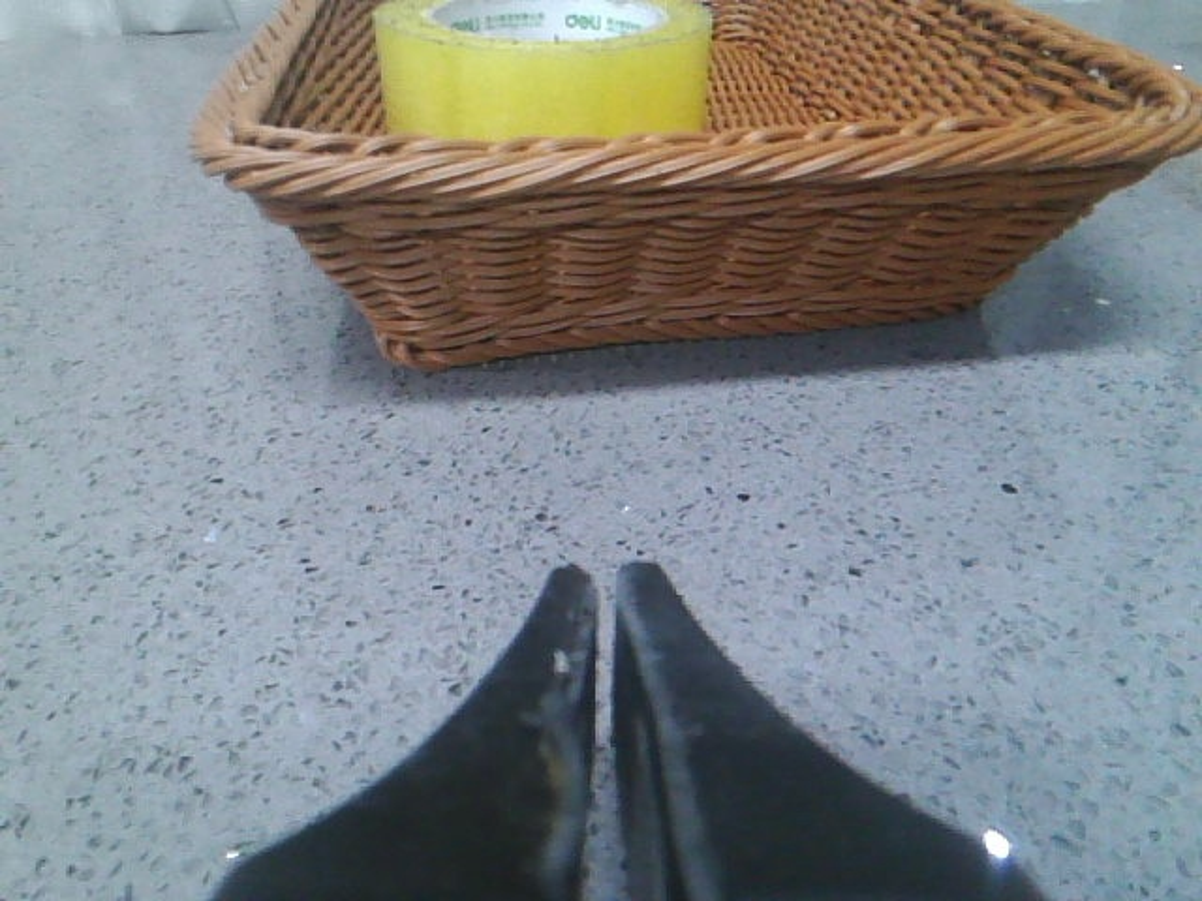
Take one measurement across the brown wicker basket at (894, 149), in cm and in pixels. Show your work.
Real span ~ 20.0 cm
Edge pixels: (230, 184), (1125, 184)
Apparent span = 1125 - 230 = 895 px
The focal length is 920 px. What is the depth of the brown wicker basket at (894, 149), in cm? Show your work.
Distance from the camera = focal length * real span / apparent span = 920 * 20.0 / 895 = 20.6 cm
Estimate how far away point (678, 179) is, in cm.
19.2
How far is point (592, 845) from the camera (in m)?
0.142
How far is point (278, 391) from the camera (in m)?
0.239
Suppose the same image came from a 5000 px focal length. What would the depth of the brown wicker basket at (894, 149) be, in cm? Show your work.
Distance from the camera = focal length * real span / apparent span = 5000 * 20.0 / 895 = 111.7 cm
